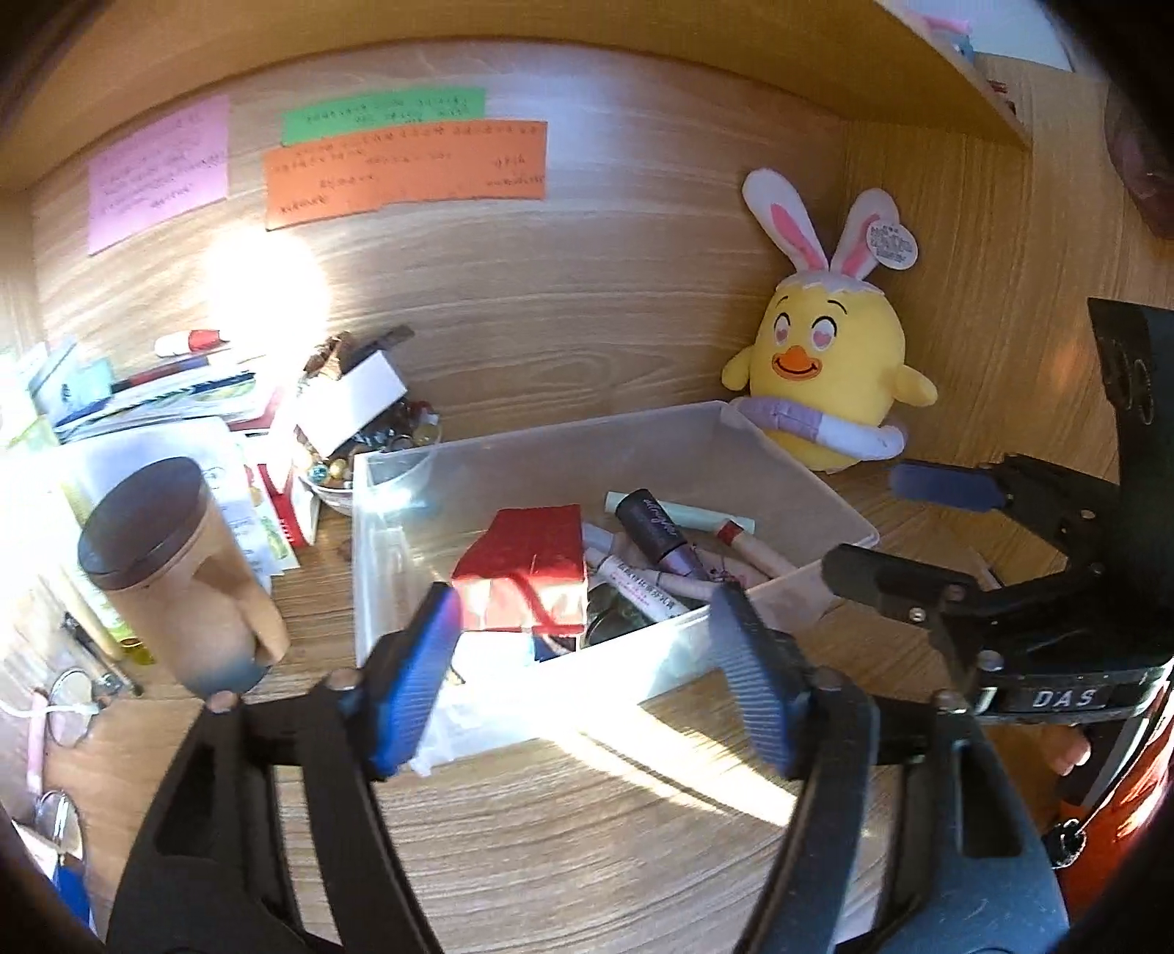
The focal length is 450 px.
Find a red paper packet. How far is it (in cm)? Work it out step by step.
Location: (525, 566)
Edge pixels: (450, 578), (586, 570)
Span in the image = √((586 − 450)² + (578 − 570)²) = 136 px
Actual span ≈ 5.6 cm
Depth = focal length × actual span ÷ span in the image = 450 × 5.6 ÷ 136 = 18.5 cm
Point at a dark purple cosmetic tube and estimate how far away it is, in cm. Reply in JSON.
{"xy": [660, 533], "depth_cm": 25.7}
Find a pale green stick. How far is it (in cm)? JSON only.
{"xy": [704, 518], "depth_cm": 30.4}
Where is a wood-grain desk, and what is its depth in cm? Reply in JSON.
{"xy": [588, 823], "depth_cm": 15.5}
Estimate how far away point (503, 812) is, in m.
0.157
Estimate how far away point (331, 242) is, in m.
0.254
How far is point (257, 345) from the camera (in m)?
0.267
